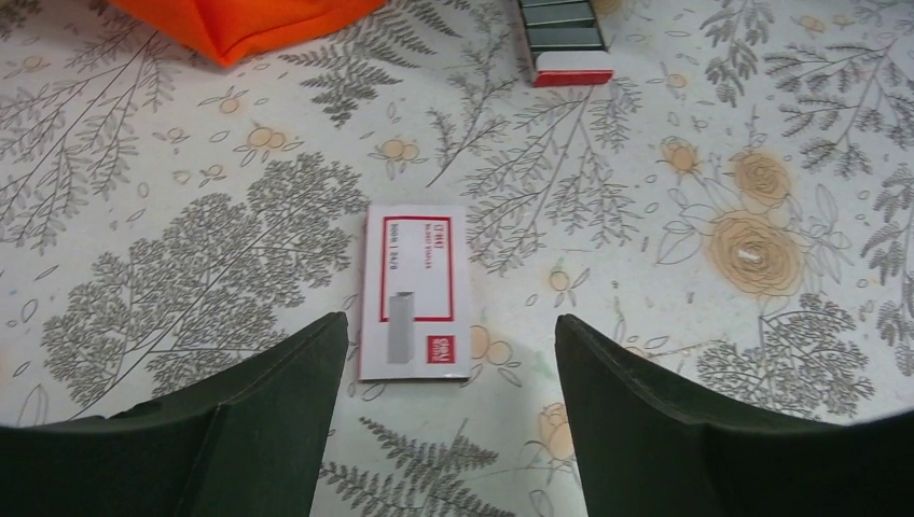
The distance from the camera to the small box located at (414, 347) is sixteen centimetres.
The small box located at (414, 347) measures four centimetres across.
